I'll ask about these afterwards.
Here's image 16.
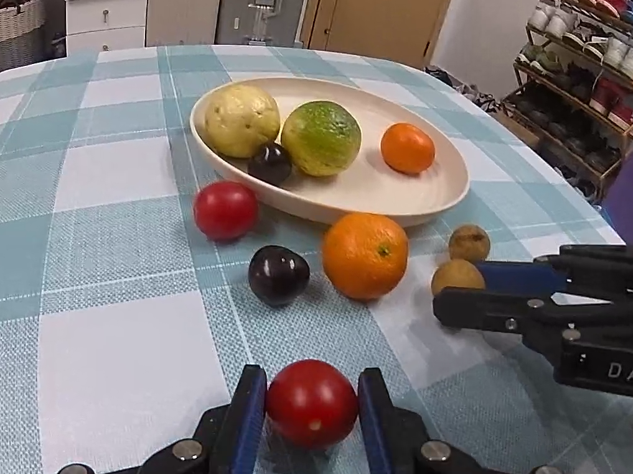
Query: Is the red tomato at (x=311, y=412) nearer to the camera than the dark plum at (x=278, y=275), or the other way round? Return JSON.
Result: {"estimate": "red tomato"}
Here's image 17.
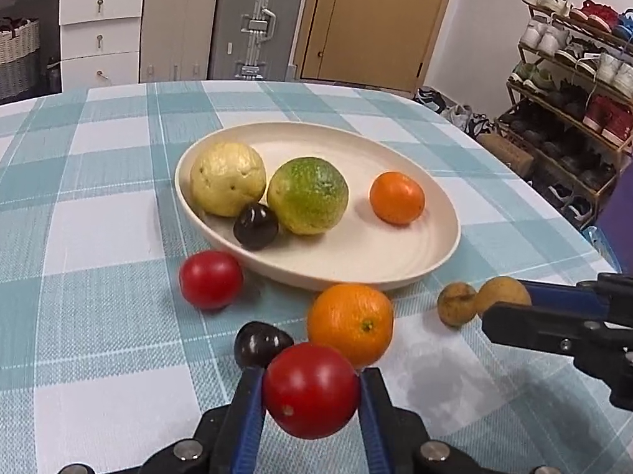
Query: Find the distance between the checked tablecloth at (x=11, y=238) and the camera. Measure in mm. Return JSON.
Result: {"estimate_mm": 194}
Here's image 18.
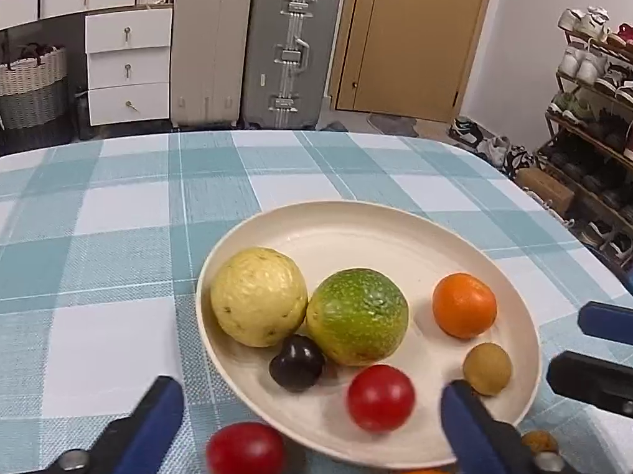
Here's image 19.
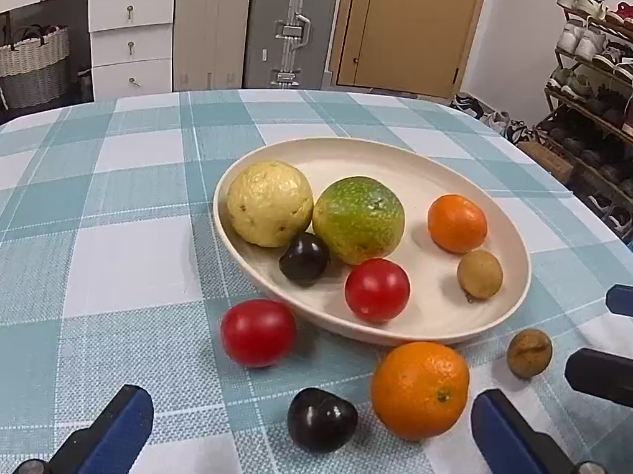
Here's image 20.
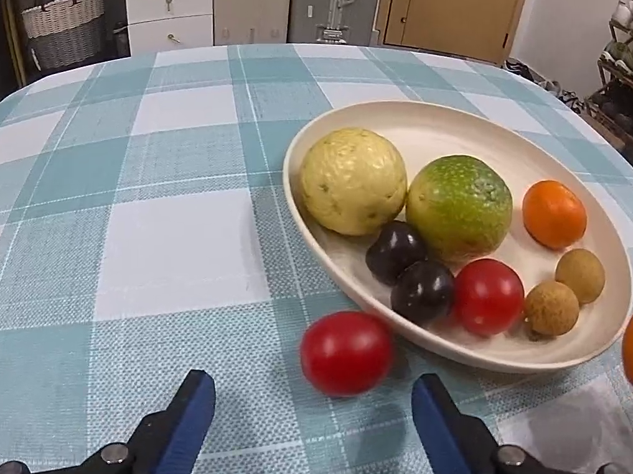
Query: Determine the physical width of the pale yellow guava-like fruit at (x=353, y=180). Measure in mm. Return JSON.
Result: {"estimate_mm": 47}
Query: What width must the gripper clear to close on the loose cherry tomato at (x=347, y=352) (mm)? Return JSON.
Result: {"estimate_mm": 30}
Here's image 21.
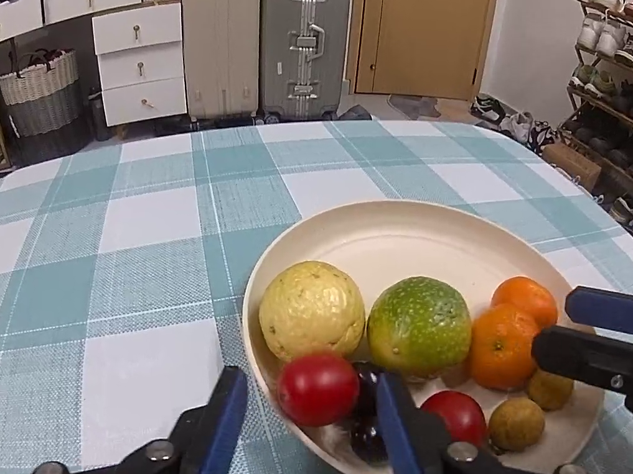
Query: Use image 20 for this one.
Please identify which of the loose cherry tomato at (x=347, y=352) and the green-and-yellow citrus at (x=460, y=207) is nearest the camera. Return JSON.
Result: {"estimate": "loose cherry tomato"}
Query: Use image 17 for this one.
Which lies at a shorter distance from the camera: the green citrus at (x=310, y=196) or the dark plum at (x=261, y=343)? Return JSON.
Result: {"estimate": "dark plum"}
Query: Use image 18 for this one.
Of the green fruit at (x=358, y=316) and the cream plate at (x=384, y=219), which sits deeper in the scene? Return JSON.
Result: {"estimate": "cream plate"}
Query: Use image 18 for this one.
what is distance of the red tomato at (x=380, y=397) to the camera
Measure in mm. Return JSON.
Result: {"estimate_mm": 152}
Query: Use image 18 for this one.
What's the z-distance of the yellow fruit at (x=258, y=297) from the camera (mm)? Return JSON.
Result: {"estimate_mm": 165}
